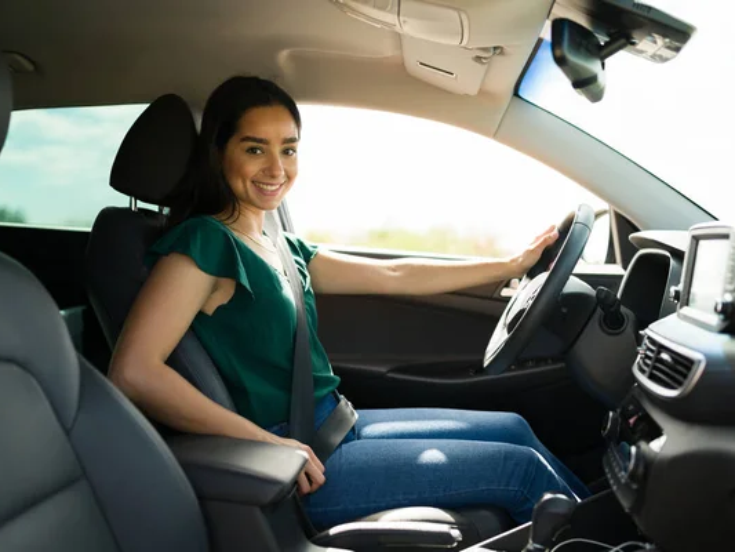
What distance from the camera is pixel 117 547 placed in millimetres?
1313

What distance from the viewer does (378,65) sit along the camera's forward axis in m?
2.31

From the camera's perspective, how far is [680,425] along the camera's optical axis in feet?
4.43

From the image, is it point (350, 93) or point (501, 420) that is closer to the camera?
point (501, 420)

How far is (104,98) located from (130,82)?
0.16 m

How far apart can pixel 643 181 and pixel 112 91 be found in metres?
1.59

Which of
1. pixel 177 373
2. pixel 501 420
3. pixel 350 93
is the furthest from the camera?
pixel 350 93

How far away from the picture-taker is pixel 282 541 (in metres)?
1.50

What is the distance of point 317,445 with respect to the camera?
1.80m

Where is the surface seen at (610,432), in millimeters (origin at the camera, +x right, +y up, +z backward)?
(476, -307, -1620)

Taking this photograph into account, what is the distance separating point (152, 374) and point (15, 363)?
0.43 m

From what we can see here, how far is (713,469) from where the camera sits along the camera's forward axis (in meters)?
1.28

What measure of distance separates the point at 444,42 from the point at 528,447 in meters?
0.95

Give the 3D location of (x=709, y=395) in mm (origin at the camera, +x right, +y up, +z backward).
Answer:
(526, -183, -1267)

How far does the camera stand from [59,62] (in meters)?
2.43

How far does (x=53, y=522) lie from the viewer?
46.3 inches

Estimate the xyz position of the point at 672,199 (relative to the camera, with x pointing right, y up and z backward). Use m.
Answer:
(0.83, 0.21, -2.25)

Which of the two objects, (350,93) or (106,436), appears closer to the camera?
(106,436)

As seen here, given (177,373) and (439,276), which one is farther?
(439,276)

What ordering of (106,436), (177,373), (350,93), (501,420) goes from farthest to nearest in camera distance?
1. (350,93)
2. (501,420)
3. (177,373)
4. (106,436)

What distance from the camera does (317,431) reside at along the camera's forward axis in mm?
1834

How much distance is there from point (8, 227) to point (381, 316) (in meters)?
1.43

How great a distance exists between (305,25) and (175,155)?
538 mm
